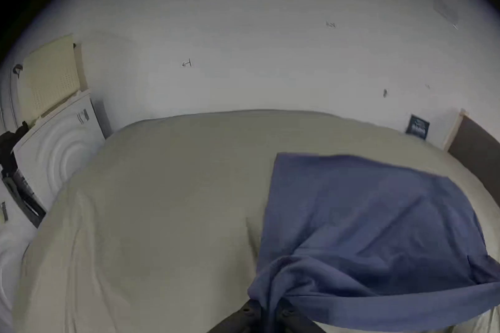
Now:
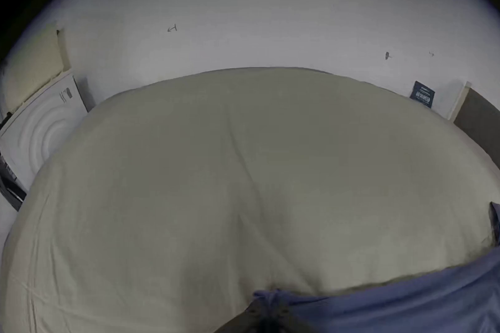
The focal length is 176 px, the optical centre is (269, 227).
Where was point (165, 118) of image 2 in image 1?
[192, 173]
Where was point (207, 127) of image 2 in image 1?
[232, 191]
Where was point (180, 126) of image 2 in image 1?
[208, 185]
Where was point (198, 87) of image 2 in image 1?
[215, 134]
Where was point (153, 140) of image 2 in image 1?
[186, 197]
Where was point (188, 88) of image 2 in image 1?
[206, 134]
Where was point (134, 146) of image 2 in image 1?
[169, 199]
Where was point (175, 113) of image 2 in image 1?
[200, 168]
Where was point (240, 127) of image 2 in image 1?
[257, 193]
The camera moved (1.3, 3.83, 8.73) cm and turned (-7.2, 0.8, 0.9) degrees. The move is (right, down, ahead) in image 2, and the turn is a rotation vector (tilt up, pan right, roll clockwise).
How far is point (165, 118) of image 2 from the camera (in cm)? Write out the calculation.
Same point in image 1: (192, 173)
Lens distortion: too large to triangulate
Depth by eye ~ 24.2 cm
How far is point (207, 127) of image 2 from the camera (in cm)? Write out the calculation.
Same point in image 1: (232, 191)
Lens distortion: too large to triangulate
Depth by eye ~ 21.2 cm
